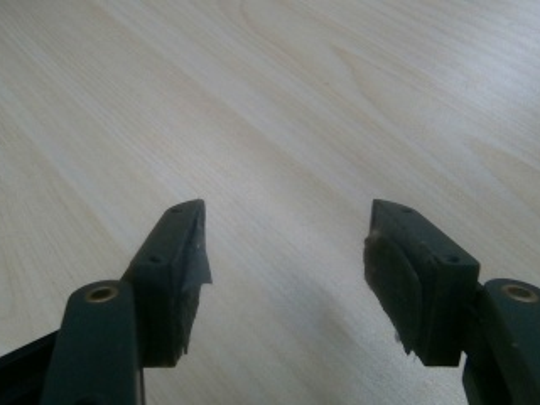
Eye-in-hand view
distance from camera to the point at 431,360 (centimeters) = 7.5
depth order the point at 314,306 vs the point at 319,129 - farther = point at 319,129
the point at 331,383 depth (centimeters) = 12.7
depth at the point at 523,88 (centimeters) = 19.0
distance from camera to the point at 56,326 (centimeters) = 13.3
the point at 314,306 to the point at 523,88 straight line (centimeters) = 15.7
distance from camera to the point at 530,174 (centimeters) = 16.7
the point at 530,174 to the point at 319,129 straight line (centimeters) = 9.5
